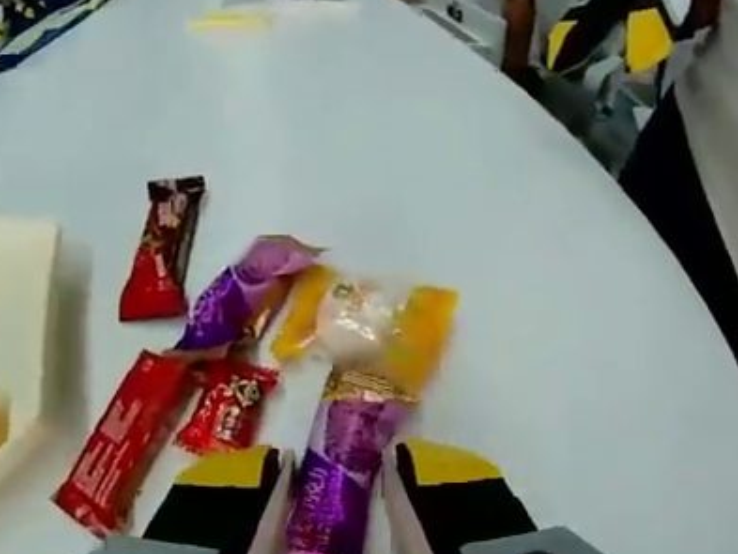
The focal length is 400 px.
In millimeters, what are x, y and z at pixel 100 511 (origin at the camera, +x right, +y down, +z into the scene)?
(-99, 92, 106)

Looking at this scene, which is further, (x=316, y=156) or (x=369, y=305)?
(x=316, y=156)

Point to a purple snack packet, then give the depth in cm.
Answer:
[337, 500], 11.2 cm

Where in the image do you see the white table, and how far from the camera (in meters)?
(468, 173), 0.250 meters

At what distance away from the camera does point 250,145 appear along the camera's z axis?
26.4cm

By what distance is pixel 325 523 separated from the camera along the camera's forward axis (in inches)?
4.03

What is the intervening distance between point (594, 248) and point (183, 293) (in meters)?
0.231

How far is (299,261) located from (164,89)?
0.976ft

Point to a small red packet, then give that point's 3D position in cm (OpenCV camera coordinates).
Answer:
(224,404), at (-5.4, 4.9, 13.9)

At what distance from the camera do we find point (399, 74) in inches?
13.64

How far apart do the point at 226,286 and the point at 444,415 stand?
0.106m

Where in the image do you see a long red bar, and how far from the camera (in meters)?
[123, 442], 0.124 meters

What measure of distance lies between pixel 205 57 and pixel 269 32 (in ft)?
0.331

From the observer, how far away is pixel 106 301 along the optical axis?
177 mm

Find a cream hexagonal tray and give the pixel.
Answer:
(27, 290)

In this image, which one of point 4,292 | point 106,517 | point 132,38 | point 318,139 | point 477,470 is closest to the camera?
point 477,470

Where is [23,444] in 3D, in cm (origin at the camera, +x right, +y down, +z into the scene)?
(-13.4, 7.0, 10.3)

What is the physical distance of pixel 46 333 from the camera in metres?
0.132

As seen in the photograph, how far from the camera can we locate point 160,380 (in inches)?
5.55

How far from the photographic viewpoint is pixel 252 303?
16.6 cm

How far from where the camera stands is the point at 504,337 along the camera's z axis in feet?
0.578

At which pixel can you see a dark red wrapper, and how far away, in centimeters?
[162, 250], 18.3 centimeters

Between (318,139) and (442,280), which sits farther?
(318,139)
